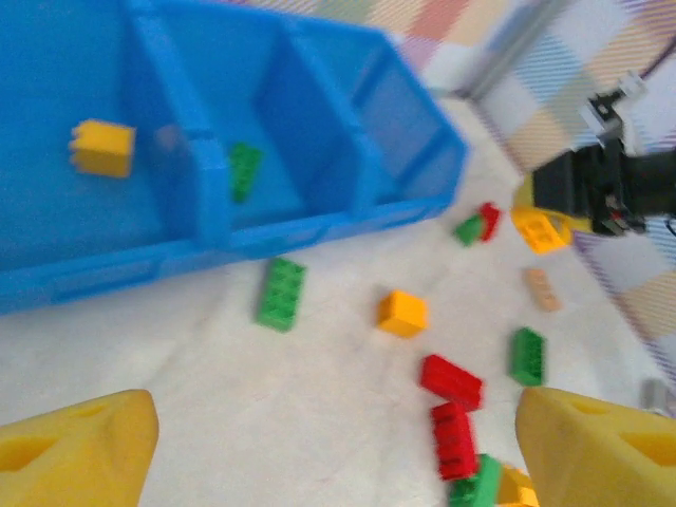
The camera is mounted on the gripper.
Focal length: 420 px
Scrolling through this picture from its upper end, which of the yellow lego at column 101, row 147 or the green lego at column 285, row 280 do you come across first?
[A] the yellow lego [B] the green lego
A

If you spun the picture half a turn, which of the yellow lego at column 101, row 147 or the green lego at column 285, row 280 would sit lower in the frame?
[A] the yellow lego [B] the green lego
A

